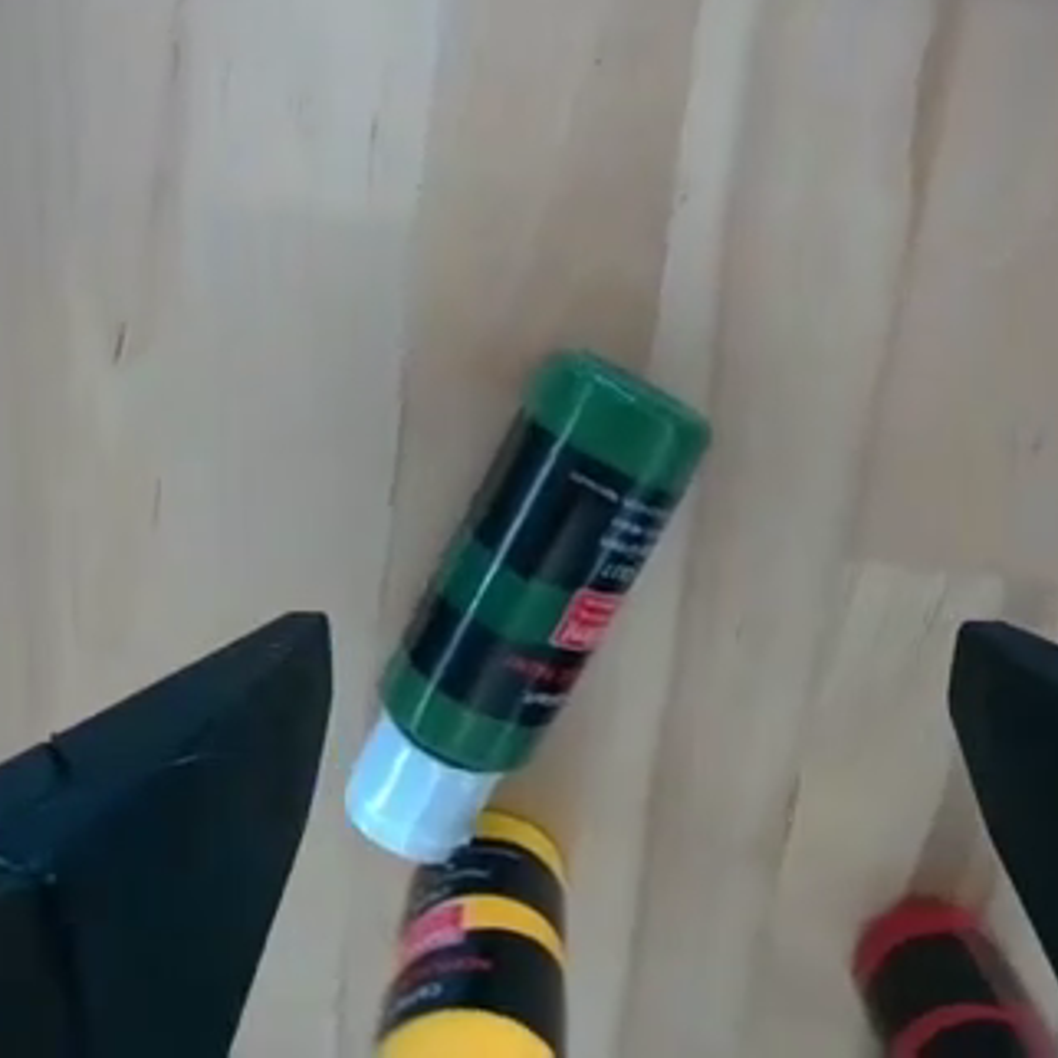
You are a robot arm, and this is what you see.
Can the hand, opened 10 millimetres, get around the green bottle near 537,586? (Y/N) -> N
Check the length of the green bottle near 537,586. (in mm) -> 101
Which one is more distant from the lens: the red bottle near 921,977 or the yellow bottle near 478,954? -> red bottle
